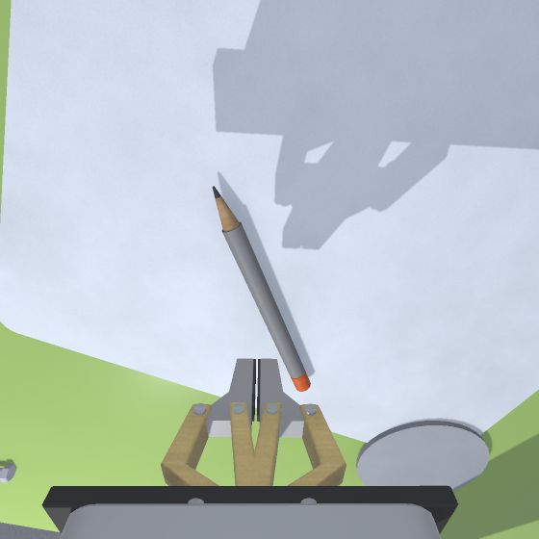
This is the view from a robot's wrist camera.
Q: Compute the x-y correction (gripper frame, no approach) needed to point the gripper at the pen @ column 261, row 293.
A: 2 mm right / 15 mm up
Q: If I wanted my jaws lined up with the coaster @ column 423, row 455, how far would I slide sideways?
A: 130 mm right
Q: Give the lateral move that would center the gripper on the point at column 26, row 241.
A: 127 mm left
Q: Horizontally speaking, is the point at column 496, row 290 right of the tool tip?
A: yes
